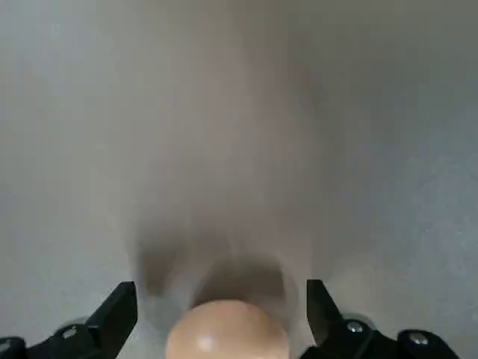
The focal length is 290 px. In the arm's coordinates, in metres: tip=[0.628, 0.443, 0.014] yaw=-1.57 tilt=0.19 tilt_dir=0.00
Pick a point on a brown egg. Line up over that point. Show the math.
Brown egg: pixel (221, 329)
Going straight down, the gripper lands at: (224, 281)
Error right in the image ~ 0.000 m
Error up in the image ~ -0.014 m
Image right, in the arm's axes = (cos(yaw), sin(yaw)) = (cos(-1.57), sin(-1.57)) = (0.001, -1.000)
Image up, in the arm's axes = (-sin(yaw), cos(yaw)) = (1.000, 0.001)
Move = error right * image right + error up * image up = 0.000 * (0.001, -1.000) + (-0.014) * (1.000, 0.001) = (-0.014, 0.000) m
Target = tip + move = (0.628, 0.443) + (-0.014, 0.000) = (0.614, 0.443) m
Distance to move = sqrt((-0.014)**2 + 0.000**2) = 0.014 m
Lined up to begin with (within 0.02 m)? 0.014 < 0.02, so yes
